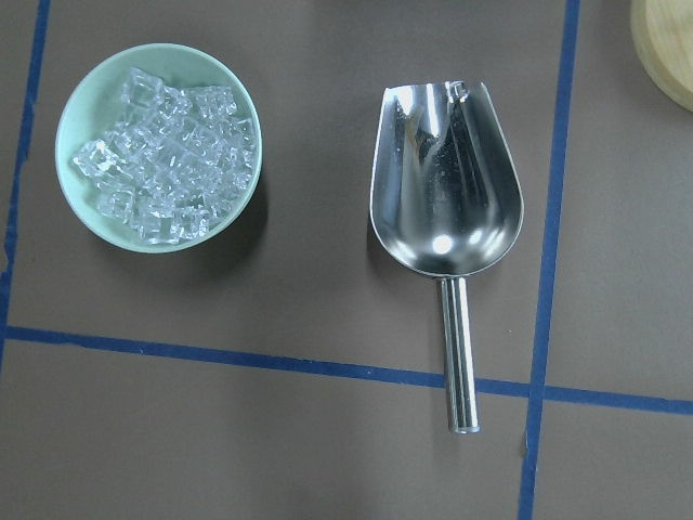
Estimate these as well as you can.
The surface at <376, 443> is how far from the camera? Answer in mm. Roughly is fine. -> 361 mm
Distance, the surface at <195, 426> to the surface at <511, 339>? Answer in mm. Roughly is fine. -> 239 mm
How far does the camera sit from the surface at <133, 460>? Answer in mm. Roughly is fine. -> 370 mm
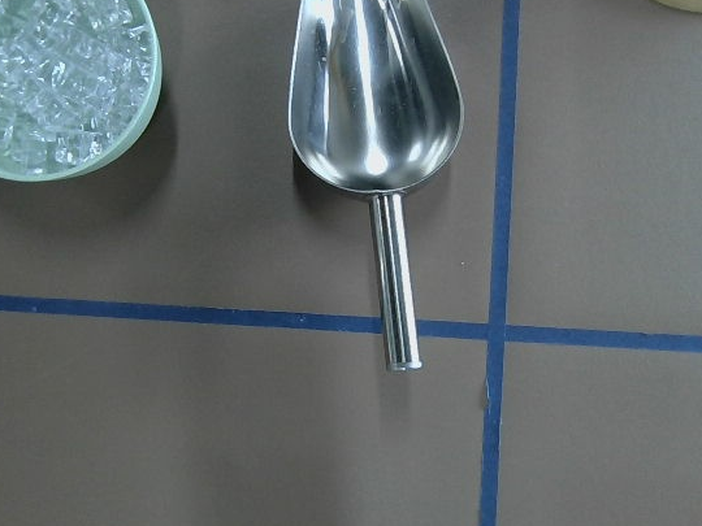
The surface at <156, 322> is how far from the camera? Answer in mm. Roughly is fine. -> 375 mm
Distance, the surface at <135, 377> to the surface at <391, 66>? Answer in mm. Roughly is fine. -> 246 mm
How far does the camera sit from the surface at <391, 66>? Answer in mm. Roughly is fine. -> 355 mm
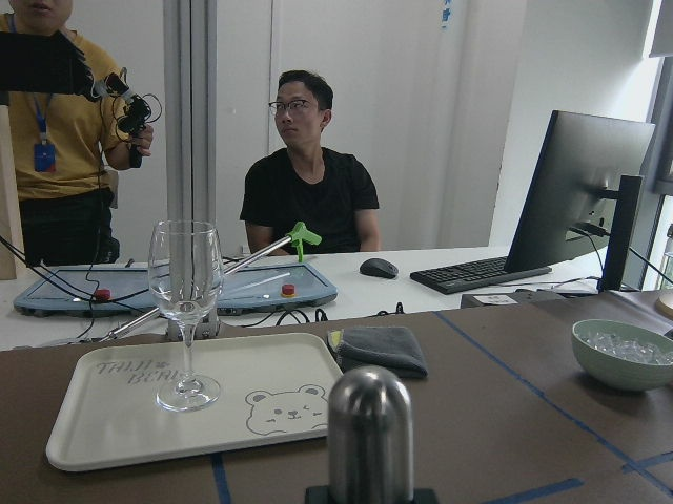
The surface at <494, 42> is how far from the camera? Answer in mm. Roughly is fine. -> 2258 mm
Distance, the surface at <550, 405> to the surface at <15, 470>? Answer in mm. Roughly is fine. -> 561 mm
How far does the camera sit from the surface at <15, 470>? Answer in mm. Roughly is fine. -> 427 mm
